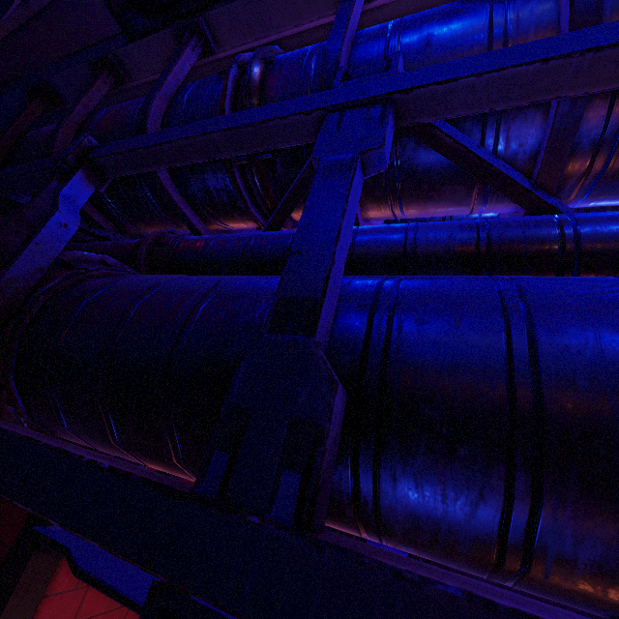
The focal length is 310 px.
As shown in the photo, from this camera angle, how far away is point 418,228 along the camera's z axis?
2416 millimetres

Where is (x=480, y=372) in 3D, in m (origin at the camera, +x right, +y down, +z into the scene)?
(0.59, 0.22, 1.07)

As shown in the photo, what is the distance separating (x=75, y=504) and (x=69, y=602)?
22.0 feet

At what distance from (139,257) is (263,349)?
9.49 ft

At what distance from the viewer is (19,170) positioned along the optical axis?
3045mm

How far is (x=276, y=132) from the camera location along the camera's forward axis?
1991 mm

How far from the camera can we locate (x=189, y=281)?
198 centimetres

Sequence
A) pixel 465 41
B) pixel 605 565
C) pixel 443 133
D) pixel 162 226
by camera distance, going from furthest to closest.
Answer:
pixel 162 226, pixel 465 41, pixel 443 133, pixel 605 565

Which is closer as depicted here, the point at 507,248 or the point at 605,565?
the point at 605,565

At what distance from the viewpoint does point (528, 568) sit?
102 centimetres

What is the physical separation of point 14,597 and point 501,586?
26.6ft

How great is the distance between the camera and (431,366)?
113 cm

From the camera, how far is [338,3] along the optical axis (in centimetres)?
312

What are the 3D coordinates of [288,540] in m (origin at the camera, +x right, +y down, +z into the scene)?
(-0.05, 0.57, 0.76)

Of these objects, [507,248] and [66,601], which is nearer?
[507,248]

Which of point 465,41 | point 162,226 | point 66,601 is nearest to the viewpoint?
point 465,41

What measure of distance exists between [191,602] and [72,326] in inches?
70.7

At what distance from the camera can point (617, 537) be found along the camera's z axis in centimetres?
88

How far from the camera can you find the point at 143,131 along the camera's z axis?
3.04 m

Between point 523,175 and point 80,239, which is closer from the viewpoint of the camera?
point 523,175

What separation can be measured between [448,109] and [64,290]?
2.78 metres

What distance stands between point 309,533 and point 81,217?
17.1 feet

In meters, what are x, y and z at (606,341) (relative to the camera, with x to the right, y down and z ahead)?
(0.96, 0.10, 1.00)
